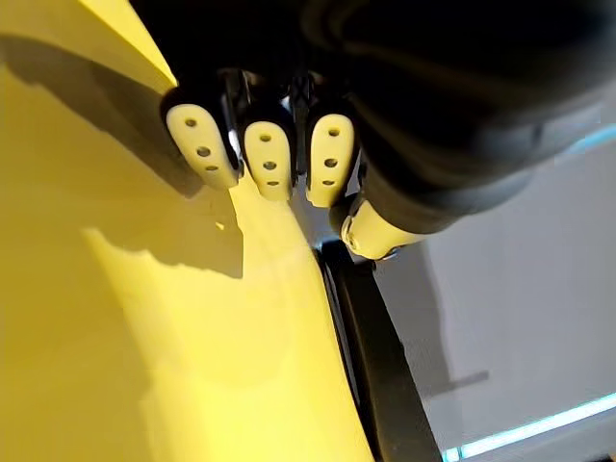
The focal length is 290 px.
1. Looking at this photo, is pixel (x=176, y=154) farther from the camera than pixel (x=186, y=282)? Answer yes or no.
yes
2. What's the camera's distance to pixel (x=352, y=128)? Answer in a sentence.
The distance between the lens and pixel (x=352, y=128) is 7.4 centimetres.
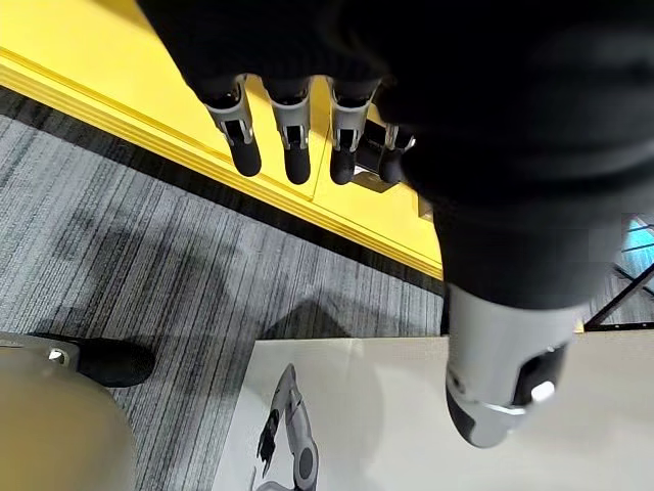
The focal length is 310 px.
3. Looking at this photo, is pixel (x=141, y=179) farther from the camera than pixel (x=326, y=350)? Answer yes or no.
yes
4. What's the camera's distance to pixel (x=192, y=46)? Answer in a sentence.
The distance between the lens and pixel (x=192, y=46) is 6.9 centimetres.
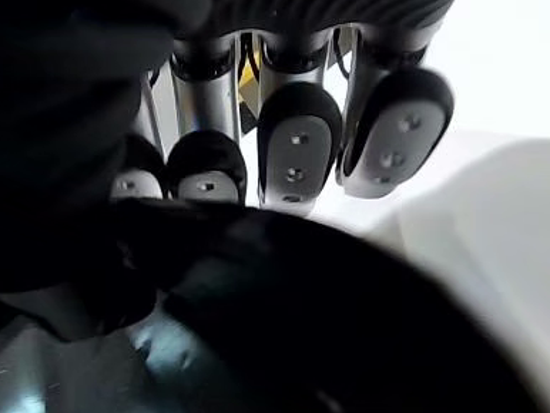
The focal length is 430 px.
5. Looking at this photo, is pixel (x=295, y=33) farther from the camera than pixel (x=76, y=36)? Answer yes or no.
yes
6. What's the camera's distance to pixel (x=529, y=316)? Answer in a sentence.
The distance between the lens and pixel (x=529, y=316) is 10.2 centimetres.
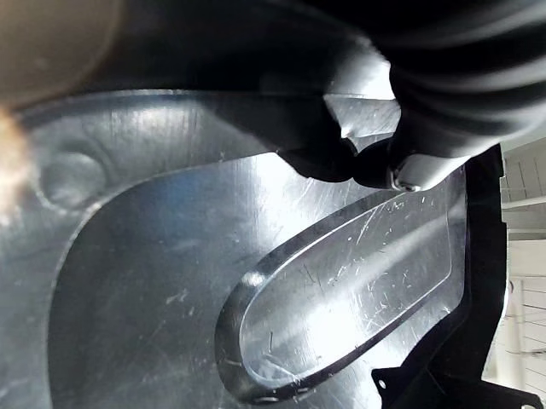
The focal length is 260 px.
7. What's the camera's distance to pixel (x=155, y=302)? Answer in a sentence.
The distance between the lens and pixel (x=155, y=302) is 7.1 centimetres.
